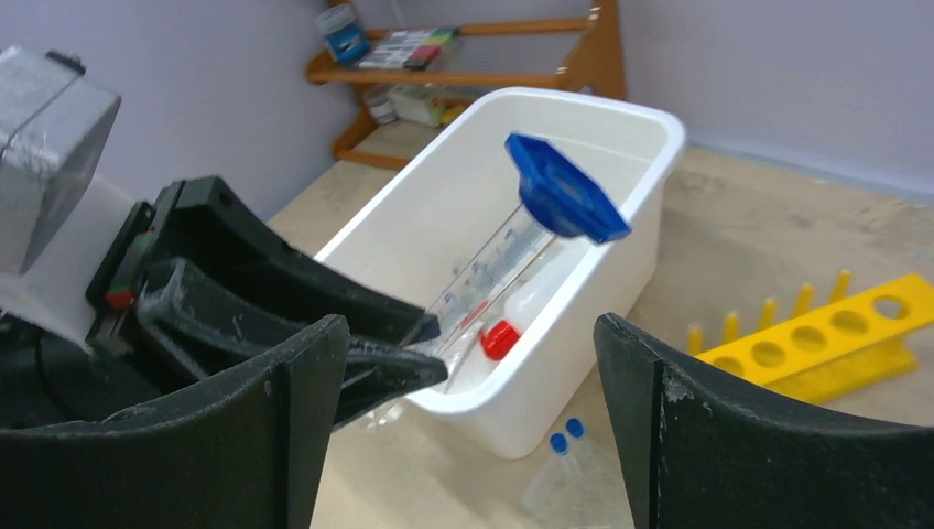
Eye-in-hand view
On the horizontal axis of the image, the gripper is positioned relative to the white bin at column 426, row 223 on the right.
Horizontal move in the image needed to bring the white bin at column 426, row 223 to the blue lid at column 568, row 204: right.
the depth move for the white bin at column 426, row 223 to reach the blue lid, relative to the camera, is closer
